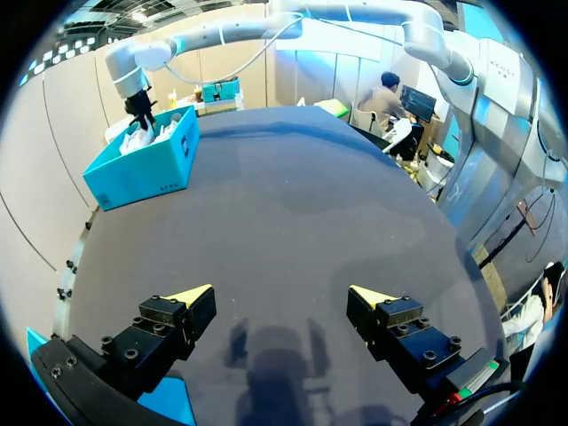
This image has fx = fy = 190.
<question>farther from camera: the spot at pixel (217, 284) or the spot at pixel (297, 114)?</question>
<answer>From the camera's viewpoint, the farther of the spot at pixel (217, 284) and the spot at pixel (297, 114) is the spot at pixel (297, 114).</answer>
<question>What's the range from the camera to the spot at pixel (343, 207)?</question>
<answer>The depth at the spot at pixel (343, 207) is 15.1 in.</answer>
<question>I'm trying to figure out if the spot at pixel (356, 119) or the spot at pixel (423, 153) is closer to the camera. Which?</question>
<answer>Looking at the spot at pixel (356, 119) and the spot at pixel (423, 153), the camera sits closer to the spot at pixel (356, 119).</answer>
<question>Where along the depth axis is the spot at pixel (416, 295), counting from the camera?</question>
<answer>The spot at pixel (416, 295) sits 9.5 in from the camera.</answer>
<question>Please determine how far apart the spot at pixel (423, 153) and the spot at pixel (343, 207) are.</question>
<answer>The spot at pixel (423, 153) and the spot at pixel (343, 207) are 104.9 in apart.</answer>
